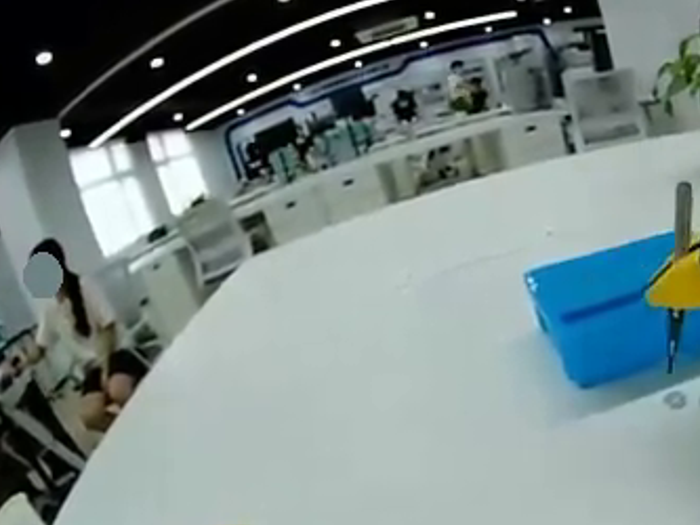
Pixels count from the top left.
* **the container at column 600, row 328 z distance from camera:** 25.4 cm
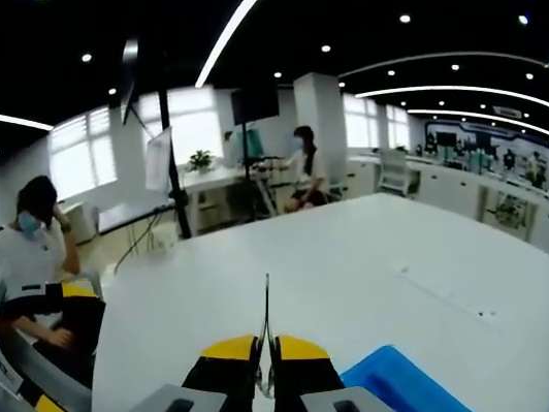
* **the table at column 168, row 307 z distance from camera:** 33.2 cm
